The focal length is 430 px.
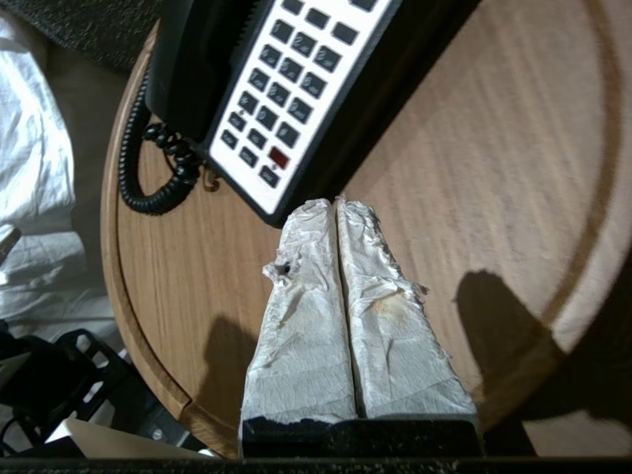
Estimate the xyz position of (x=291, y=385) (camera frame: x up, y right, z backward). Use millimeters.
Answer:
(-25, -4, -72)

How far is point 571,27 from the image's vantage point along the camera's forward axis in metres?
0.207

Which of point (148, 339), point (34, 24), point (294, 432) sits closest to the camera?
point (294, 432)

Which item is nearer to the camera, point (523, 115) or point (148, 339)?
point (523, 115)

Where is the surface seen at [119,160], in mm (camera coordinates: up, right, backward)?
(70, -183, -392)

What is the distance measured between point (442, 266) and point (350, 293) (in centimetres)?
14.7

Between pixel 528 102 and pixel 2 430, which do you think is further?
pixel 2 430

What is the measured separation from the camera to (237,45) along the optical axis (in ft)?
0.900

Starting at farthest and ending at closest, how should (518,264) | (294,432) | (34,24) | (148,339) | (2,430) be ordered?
(2,430) → (34,24) → (148,339) → (518,264) → (294,432)

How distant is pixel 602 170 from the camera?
0.192 meters

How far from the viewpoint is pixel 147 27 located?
21.33 inches

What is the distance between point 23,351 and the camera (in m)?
0.503

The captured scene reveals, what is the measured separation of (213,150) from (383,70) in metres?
0.126

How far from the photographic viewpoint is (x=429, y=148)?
239mm

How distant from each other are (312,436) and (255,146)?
0.219 meters

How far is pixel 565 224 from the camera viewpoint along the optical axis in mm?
198

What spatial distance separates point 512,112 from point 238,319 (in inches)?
8.34

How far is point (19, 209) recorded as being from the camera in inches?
20.97

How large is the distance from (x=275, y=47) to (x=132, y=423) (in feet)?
1.625

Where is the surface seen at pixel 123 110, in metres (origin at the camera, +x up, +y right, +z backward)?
(0.123, -0.189, -0.414)

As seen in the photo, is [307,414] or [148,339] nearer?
[307,414]

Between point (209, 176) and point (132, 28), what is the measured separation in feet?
1.060

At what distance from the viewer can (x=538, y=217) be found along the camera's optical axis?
204 millimetres
